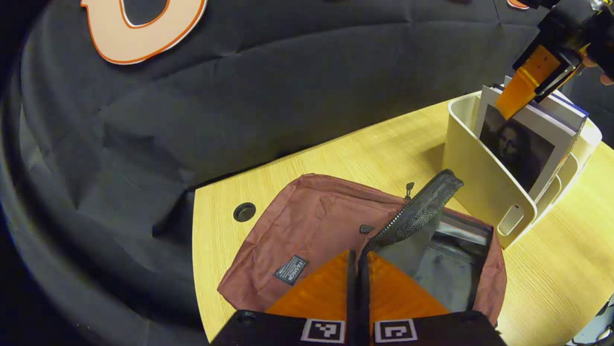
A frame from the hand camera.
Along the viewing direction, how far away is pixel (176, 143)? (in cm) 45.4 cm
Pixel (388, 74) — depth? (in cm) 46.0 cm
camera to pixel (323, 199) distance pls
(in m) 0.372 m
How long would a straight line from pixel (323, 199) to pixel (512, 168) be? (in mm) 307 mm
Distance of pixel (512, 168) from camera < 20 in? yes
